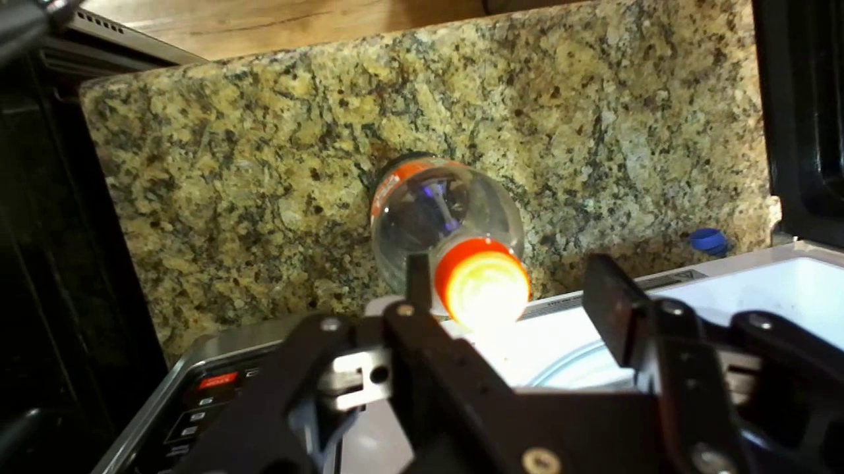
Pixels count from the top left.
What is the camera-relative position of the bottle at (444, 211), in centimetres, with the axes x right, y down, z forward? 0.8, -1.1, 20.7
